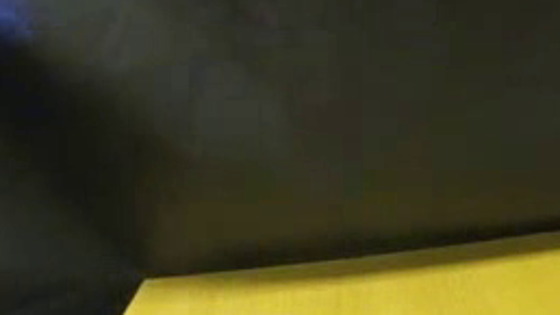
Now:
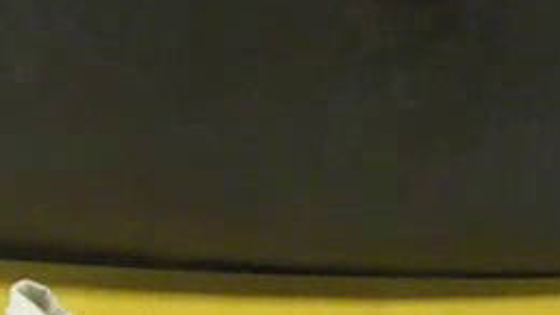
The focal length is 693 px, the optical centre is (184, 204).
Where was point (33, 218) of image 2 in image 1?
[347, 219]
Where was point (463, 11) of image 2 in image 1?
out of view
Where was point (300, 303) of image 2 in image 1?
out of view
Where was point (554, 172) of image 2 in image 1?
out of view
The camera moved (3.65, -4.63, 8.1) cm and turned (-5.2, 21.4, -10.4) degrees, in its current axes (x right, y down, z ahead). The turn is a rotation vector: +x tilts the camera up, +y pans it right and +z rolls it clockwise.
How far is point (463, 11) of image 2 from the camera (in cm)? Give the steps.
Same point in image 1: out of view, so can't triangulate
Depth by eye ≈ 39.3 cm
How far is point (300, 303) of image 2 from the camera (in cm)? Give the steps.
Same point in image 1: out of view, so can't triangulate
Depth by eye ≈ 50.8 cm
